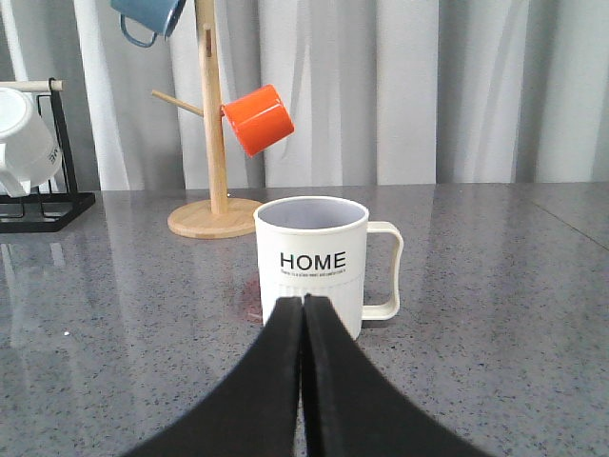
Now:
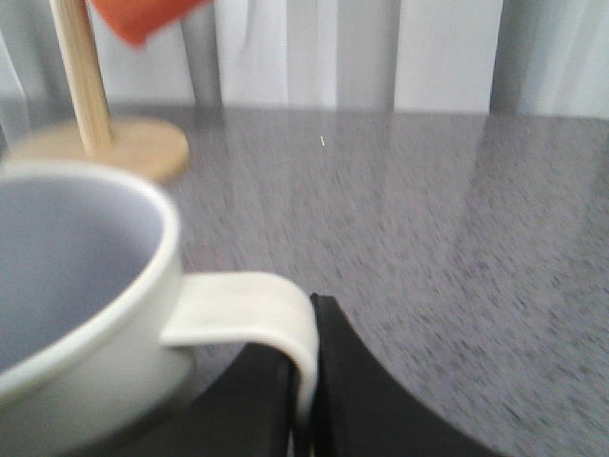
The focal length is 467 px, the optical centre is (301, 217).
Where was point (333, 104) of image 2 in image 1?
[340, 182]
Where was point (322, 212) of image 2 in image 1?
hidden
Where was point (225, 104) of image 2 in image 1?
[269, 186]
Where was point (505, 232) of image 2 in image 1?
[457, 236]
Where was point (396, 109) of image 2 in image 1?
[379, 185]
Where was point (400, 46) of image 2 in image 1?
[379, 147]
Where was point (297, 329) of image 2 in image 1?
moved
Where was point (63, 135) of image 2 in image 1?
[189, 208]
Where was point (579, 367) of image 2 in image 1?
[495, 275]
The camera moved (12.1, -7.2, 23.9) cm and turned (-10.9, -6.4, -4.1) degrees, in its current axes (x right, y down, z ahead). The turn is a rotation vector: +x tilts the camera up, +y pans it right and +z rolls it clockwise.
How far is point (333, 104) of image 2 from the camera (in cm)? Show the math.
Match in image 1: (340, 182)
Lens distortion: small
With the camera's turn undone = (340, 182) rotated by (10.9, 6.4, 4.1) degrees = (401, 94)
Disparity in x = 401 - 333 = 68 px
Pixels from centre = 401 - 301 = 100 px
Depth = (focal length * move right - pixels from centre * move ahead) / disparity = (467 * 12.1 - 100 * 23.9) / 68 = (5650.7 - 2390) / 68 = 3260.7 / 68 = 48.0 cm
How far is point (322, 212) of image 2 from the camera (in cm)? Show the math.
Match in image 1: hidden, so can't triangulate
Depth ≈ 29.3 cm
